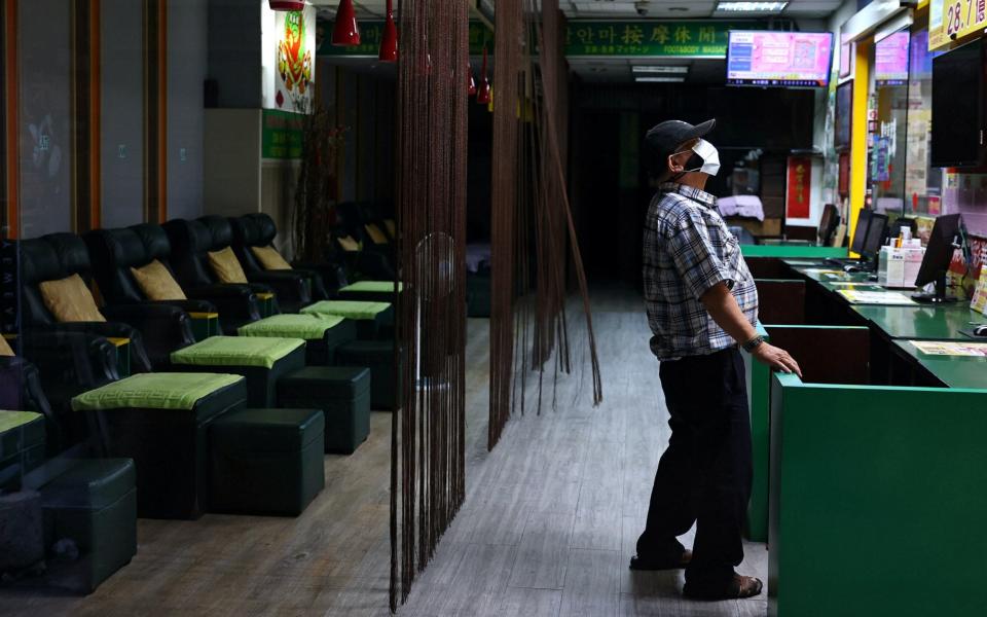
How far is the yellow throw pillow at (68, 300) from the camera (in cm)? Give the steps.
Edges: (39, 284), (105, 321)
Actual size ≈ 29.8 cm
Size in pixels = √((105 − 39)² + (321 − 284)²) = 76 px
Focal length ≈ 1150 px
Depth = focal length × actual size ÷ size in pixels = 1150 × 29.8 ÷ 76 = 450.9 cm
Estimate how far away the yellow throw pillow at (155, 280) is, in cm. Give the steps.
Edges: (154, 259), (180, 300)
Actual size ≈ 27.0 cm
Size in pixels = √((180 − 154)² + (300 − 259)²) = 49 px
Depth = focal length × actual size ÷ size in pixels = 1150 × 27.0 ÷ 49 = 633.7 cm
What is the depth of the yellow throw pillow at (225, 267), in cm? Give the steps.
Edges: (224, 247), (243, 283)
Actual size ≈ 26.0 cm
Size in pixels = √((243 − 224)² + (283 − 247)²) = 41 px
Depth = focal length × actual size ÷ size in pixels = 1150 × 26.0 ÷ 41 = 729.3 cm
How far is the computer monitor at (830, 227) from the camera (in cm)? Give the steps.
Edges: (834, 204), (823, 246)
Actual size ≈ 34.8 cm
Size in pixels = √((834 − 823)² + (246 − 204)²) = 43 px
Depth = focal length × actual size ÷ size in pixels = 1150 × 34.8 ÷ 43 = 930.7 cm
